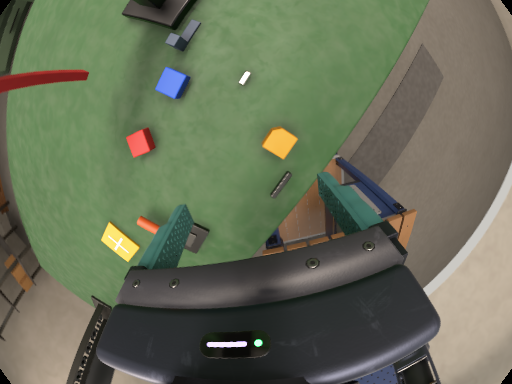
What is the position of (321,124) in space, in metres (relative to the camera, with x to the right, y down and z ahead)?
(0.135, -0.139, 0.353)

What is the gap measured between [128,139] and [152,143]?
0.06 metres

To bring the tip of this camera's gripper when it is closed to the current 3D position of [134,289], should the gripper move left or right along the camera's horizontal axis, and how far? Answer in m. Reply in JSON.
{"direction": "left", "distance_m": 0.047}

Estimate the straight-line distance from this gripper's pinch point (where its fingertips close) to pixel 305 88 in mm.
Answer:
284

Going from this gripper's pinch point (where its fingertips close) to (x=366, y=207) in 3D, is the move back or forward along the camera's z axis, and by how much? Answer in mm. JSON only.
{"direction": "back", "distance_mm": 62}

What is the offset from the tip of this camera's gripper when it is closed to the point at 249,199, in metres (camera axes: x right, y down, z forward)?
(-0.011, 0.011, 0.280)

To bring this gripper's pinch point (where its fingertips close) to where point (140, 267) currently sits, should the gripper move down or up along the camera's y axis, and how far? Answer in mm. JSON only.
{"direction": "down", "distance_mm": 36}

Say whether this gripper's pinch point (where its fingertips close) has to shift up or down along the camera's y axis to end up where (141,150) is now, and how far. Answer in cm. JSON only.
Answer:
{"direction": "up", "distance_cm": 9.4}

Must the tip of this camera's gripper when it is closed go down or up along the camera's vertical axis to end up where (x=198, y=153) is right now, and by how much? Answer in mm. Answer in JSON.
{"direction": "up", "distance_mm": 87}

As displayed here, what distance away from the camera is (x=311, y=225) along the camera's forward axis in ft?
4.38

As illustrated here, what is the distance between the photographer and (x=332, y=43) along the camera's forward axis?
0.885 feet

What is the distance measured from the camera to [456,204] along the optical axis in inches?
60.36

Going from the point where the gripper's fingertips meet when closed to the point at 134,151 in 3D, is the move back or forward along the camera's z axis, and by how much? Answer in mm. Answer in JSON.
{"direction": "forward", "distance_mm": 186}

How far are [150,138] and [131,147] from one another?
0.05 m

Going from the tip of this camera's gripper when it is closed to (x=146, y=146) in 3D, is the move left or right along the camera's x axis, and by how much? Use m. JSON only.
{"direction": "left", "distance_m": 0.223}

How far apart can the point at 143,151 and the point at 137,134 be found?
1.54 inches

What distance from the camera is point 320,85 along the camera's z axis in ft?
1.03

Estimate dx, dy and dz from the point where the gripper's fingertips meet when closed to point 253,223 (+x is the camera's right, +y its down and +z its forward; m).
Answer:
(-0.003, 0.073, 0.312)

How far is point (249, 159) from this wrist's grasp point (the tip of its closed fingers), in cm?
24.6

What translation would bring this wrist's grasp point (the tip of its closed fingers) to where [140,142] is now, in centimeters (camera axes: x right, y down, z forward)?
(-23.7, -10.9, 17.8)
